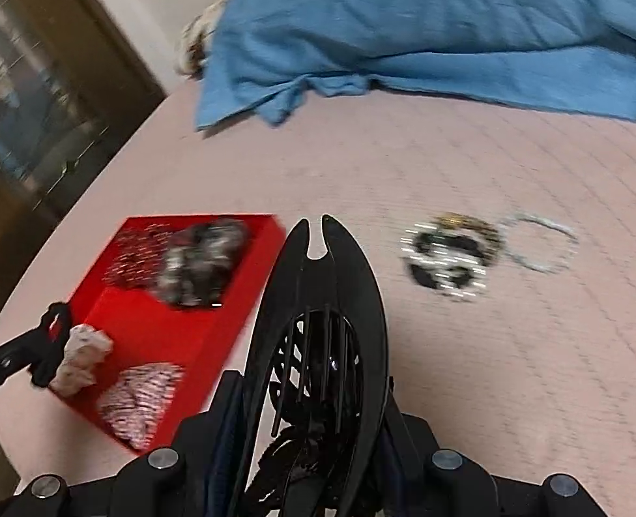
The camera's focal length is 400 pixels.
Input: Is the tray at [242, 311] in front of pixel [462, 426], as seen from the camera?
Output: No.
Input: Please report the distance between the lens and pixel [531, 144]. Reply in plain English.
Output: Looks like 33.7 centimeters.
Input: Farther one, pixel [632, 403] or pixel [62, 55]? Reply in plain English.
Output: Pixel [62, 55] is further away.
